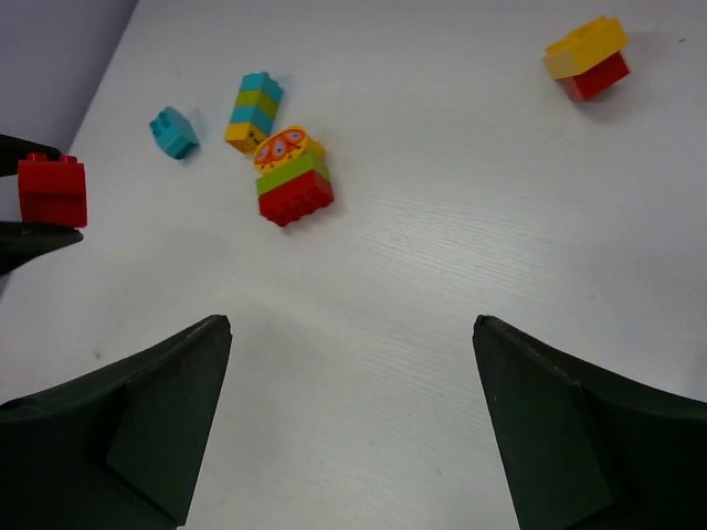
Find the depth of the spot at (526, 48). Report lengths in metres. about 0.35 metres
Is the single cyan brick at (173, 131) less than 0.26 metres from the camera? no
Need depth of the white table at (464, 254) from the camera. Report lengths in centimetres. about 33 centimetres
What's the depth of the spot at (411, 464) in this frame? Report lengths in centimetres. about 31 centimetres
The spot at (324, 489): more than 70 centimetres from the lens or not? no
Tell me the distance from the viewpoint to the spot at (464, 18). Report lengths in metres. about 0.39 metres
